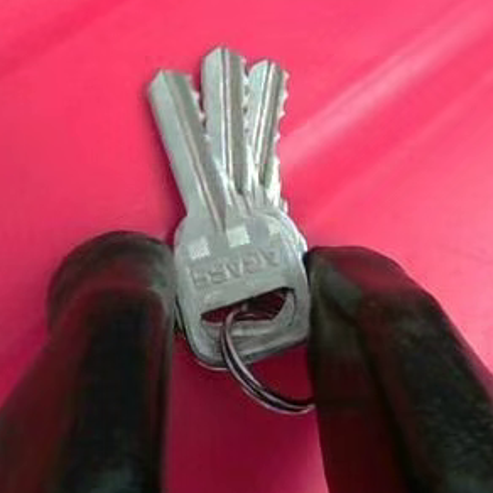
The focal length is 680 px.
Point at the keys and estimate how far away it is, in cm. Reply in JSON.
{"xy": [232, 201], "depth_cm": 10.1}
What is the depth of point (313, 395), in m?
0.087
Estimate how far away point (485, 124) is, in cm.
11.8
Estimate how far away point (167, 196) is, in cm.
10.5
